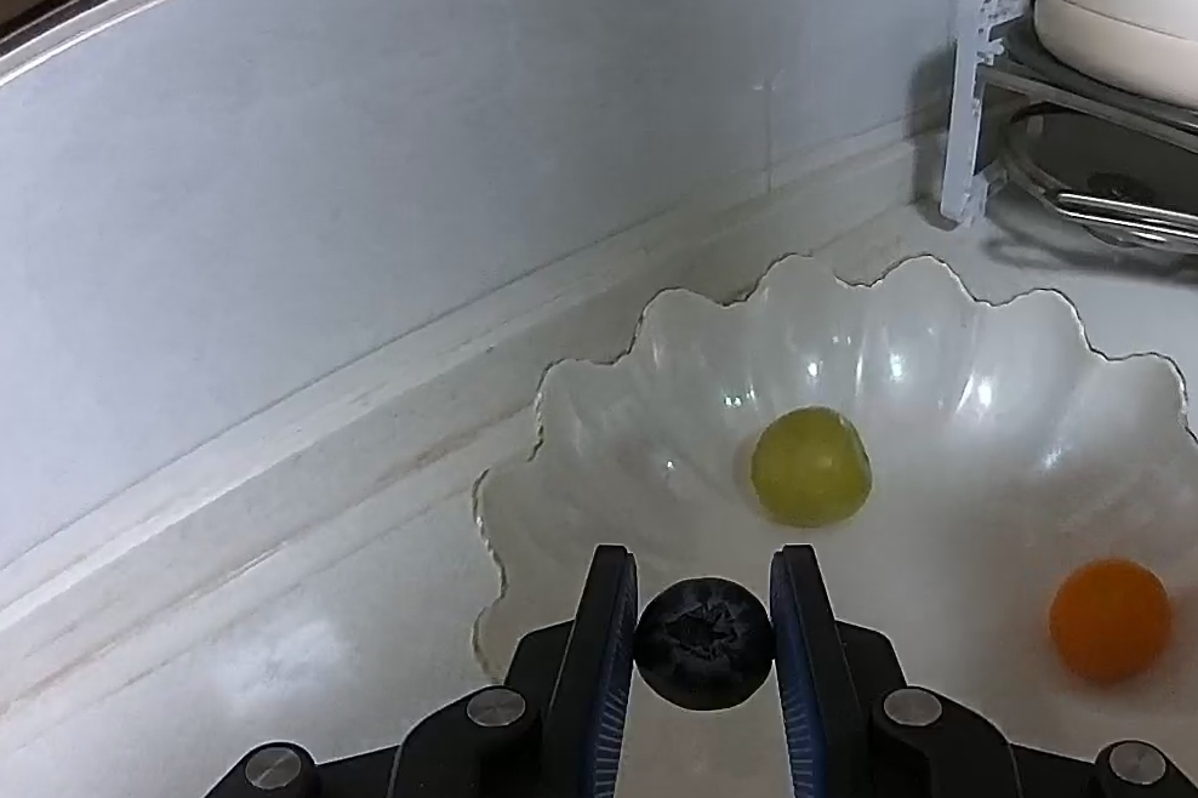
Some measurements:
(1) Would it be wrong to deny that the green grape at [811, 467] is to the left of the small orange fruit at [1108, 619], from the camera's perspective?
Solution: yes
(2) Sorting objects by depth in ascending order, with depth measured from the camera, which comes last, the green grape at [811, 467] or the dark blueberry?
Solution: the green grape
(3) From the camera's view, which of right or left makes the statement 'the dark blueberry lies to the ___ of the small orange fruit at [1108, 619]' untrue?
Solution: right
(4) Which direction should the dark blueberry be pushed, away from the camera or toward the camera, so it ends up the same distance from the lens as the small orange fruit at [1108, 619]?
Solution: away from the camera
